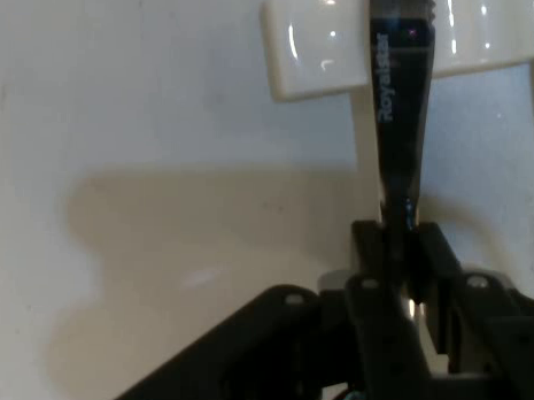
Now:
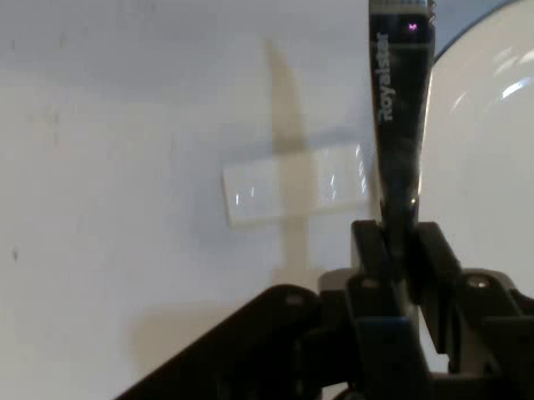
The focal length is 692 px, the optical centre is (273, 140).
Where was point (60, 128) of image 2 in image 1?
out of view
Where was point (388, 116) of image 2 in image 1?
moved
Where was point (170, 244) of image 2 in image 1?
[167, 144]
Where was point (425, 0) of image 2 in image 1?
moved
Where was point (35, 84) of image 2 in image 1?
out of view
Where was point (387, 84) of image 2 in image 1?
moved
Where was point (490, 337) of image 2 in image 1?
on the gripper
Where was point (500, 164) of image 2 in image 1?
out of view
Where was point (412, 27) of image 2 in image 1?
moved
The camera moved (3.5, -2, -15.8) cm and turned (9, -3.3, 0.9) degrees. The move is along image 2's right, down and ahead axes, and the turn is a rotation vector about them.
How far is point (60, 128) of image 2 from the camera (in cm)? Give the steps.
Same point in image 1: out of view, so can't triangulate
Depth by eye ≈ 38.5 cm
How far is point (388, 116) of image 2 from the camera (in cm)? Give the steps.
Same point in image 1: it moved, so can't triangulate
Depth by eye ≈ 16.7 cm
